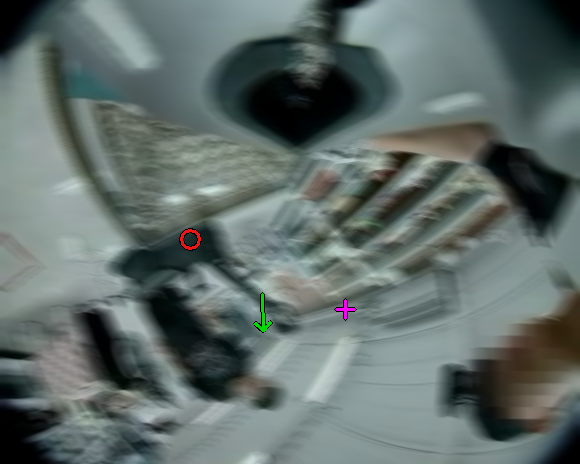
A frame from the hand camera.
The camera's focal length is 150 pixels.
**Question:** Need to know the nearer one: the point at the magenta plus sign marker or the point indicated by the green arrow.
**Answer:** Should be the point at the magenta plus sign marker.

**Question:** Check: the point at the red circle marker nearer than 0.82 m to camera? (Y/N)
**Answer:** Y.

